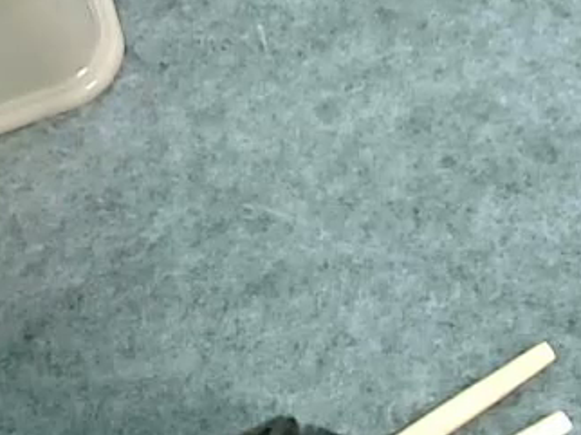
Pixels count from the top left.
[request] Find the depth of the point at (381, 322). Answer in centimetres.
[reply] 17.7cm.
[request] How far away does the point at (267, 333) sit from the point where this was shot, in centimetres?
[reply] 18.1cm.
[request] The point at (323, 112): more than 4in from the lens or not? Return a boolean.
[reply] True
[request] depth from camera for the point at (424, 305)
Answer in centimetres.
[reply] 17.7cm.
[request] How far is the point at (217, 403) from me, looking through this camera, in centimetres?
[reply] 17.5cm.
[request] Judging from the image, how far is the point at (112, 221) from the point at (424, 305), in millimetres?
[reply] 80mm.
